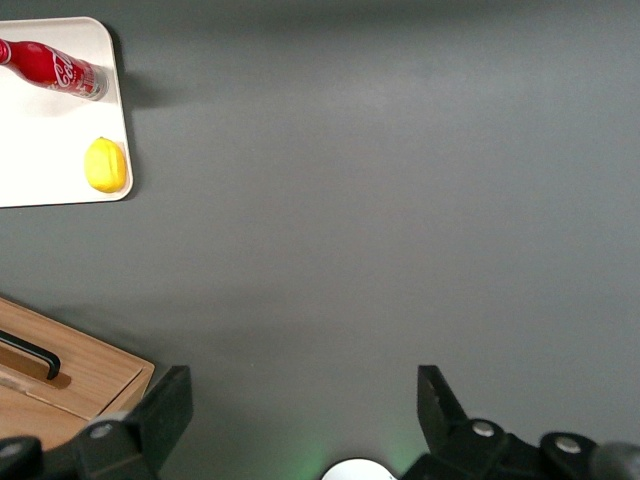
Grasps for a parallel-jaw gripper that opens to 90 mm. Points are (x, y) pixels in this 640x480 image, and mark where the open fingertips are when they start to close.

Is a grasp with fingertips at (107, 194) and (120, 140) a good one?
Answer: Yes

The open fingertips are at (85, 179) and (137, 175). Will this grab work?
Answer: Yes

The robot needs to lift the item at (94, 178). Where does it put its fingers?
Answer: [[83, 171], [136, 164]]

